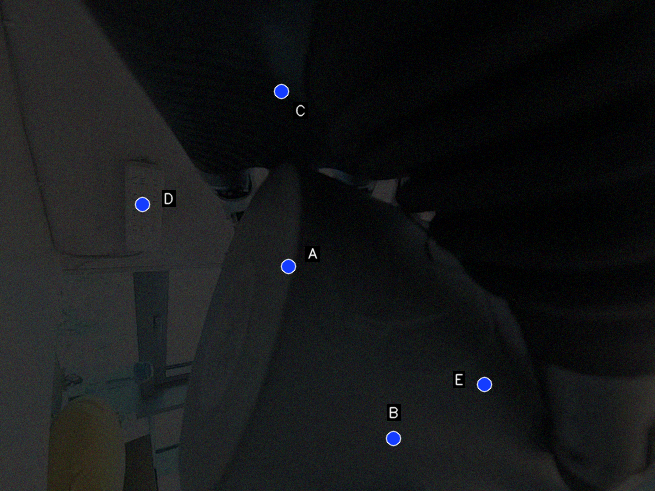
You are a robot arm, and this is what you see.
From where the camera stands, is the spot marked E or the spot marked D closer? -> It's the spot marked E.
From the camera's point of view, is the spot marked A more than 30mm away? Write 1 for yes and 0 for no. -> 1
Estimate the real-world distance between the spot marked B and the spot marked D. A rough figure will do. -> Best guess: 778mm.
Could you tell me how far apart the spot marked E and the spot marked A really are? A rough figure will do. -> Somewhere around 53mm.
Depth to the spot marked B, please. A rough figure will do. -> The spot marked B sits about 64mm away.
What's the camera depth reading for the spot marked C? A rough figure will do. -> I'd say 73mm.
